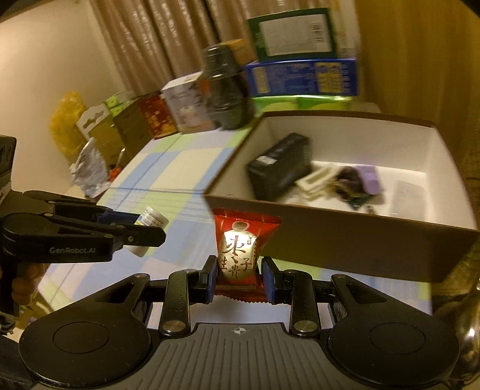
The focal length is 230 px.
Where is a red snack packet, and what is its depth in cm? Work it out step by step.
Position in the image: (242, 235)
Edge pixels: (236, 298), (247, 212)
Span in the image = sqrt((247 - 236)^2 + (298 - 212)^2) = 87 px
Real span: about 5.5 cm
Depth = focal length * real span / span in the image = 230 * 5.5 / 87 = 14.5 cm
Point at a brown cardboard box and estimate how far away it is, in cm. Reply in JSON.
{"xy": [327, 235], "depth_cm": 22.9}
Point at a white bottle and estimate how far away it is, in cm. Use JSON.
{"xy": [150, 217], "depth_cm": 20.9}
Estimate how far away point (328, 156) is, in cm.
41.7
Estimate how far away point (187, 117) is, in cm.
66.4
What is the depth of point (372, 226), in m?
0.191
